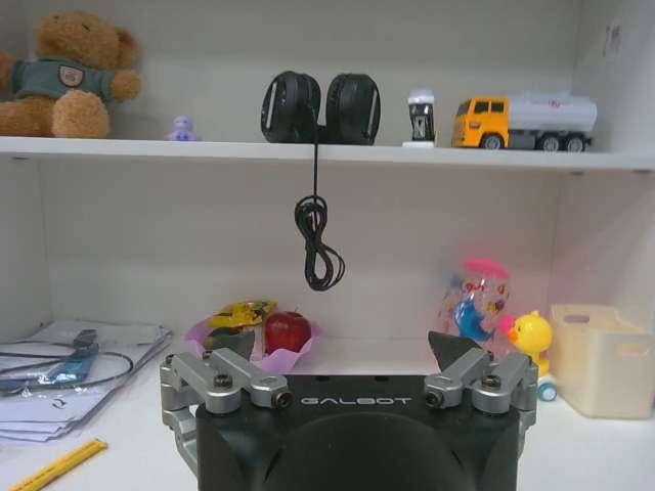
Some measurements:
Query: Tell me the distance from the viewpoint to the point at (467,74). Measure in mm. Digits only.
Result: 706
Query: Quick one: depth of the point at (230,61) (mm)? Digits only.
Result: 692
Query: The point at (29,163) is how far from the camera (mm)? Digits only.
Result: 692
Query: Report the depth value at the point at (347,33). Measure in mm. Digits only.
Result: 690
